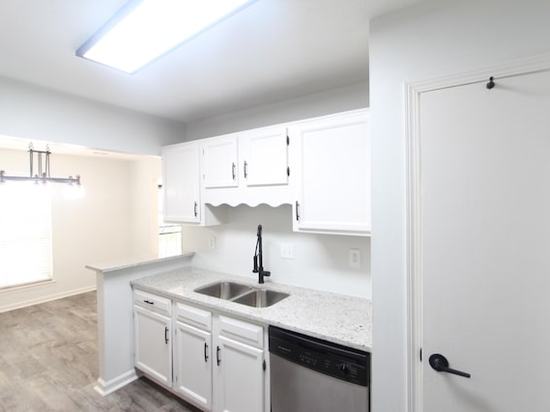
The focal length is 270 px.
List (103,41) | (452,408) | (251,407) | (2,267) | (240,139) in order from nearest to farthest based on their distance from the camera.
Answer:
(452,408) → (103,41) → (251,407) → (240,139) → (2,267)

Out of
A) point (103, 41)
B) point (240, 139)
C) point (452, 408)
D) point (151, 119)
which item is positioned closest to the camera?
point (452, 408)

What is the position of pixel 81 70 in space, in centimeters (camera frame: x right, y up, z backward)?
(-128, 90, -187)

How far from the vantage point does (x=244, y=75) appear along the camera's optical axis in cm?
194

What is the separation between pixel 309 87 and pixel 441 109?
1191mm

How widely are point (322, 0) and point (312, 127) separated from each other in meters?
0.74

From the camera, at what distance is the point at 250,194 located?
7.20ft

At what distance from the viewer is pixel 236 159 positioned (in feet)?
7.41

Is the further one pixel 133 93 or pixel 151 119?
pixel 151 119

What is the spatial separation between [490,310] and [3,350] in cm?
474

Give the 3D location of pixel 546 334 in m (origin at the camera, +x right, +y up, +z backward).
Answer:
(1.01, -0.48, -0.95)

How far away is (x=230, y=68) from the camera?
1.83m

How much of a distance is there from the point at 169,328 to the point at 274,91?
7.01 feet

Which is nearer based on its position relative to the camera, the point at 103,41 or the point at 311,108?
the point at 103,41

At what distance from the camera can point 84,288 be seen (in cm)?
533

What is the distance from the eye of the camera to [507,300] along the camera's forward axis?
1.02 meters

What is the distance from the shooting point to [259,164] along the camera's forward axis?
2.11 meters

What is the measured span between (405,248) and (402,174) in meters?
0.34

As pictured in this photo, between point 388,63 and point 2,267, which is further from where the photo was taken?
point 2,267

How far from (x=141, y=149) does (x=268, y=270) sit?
1.74 metres

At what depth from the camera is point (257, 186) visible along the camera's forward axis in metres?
2.15

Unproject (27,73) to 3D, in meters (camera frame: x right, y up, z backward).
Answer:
(-1.67, 0.90, -1.92)

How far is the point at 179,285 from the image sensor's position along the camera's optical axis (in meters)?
2.44
